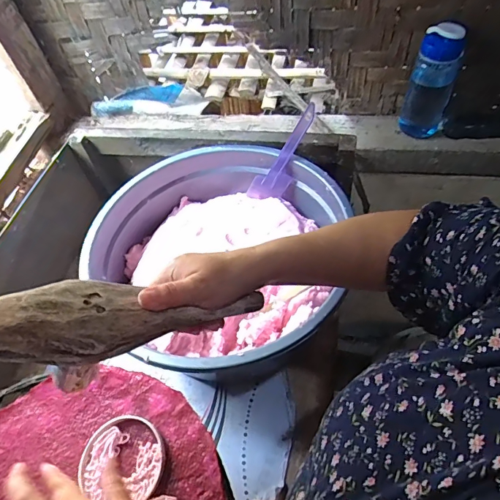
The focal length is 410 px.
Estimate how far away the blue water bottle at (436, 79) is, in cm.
72.8
